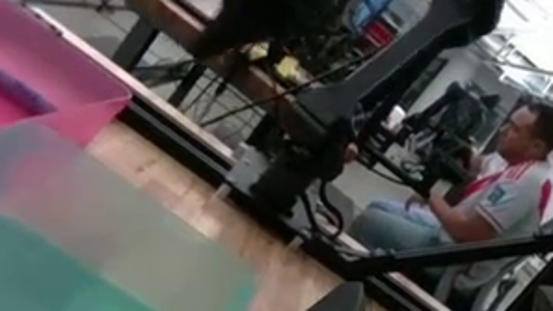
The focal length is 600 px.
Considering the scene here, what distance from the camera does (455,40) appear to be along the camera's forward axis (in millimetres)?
765

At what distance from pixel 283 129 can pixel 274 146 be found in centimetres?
3.3

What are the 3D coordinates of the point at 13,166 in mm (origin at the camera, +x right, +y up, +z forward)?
(-170, -9, 448)

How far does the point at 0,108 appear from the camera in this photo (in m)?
0.60

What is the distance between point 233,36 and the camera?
1.761 ft

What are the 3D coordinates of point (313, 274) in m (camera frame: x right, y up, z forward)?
(0.045, -0.142, 0.716)

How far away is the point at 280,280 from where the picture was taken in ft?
2.12

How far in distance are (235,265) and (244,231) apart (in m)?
0.25

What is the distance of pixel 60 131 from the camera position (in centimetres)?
51.9

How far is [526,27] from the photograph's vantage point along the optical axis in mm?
4779

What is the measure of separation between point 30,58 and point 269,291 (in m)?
0.32

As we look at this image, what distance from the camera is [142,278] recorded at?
46.7 cm

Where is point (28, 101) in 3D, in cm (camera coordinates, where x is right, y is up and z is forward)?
(-21.9, 4.7, 61.4)

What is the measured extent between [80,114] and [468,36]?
18.84 inches

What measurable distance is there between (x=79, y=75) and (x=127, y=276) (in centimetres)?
25.2

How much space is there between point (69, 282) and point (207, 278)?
9.0 cm

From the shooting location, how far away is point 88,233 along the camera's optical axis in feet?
1.53

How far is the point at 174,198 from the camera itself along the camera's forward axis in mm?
661
